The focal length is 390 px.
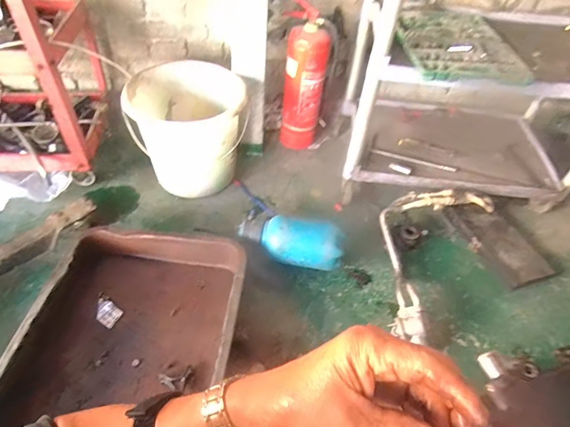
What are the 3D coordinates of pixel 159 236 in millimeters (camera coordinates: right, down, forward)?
(-327, 60, 1019)

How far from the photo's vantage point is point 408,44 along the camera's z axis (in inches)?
38.98

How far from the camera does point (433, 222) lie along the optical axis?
3.938ft

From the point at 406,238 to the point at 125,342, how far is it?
78.2cm

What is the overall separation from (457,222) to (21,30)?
3.996 feet

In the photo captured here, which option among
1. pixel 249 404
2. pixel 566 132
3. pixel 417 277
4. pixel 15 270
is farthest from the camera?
pixel 566 132

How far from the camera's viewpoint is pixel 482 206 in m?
1.173

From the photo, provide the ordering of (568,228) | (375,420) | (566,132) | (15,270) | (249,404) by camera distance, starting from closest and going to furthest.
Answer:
(375,420) < (249,404) < (15,270) < (568,228) < (566,132)

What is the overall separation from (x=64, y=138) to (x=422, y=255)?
104.7 centimetres

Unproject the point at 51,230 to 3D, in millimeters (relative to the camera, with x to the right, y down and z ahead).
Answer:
(-593, 44, 987)

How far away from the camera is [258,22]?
3.535ft

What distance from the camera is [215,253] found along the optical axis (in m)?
1.020

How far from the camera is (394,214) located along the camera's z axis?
3.702ft

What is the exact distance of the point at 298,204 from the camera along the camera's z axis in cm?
124.9

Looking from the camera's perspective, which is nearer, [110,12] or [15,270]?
[15,270]

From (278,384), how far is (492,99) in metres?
1.484

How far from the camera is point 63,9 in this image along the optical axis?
114.2cm

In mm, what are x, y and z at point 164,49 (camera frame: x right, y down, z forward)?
(-396, -537, 1302)

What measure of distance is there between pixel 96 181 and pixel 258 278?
2.101ft

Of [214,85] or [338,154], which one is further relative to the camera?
[338,154]

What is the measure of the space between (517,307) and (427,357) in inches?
37.94

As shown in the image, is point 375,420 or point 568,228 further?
point 568,228

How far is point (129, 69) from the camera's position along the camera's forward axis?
4.445 ft
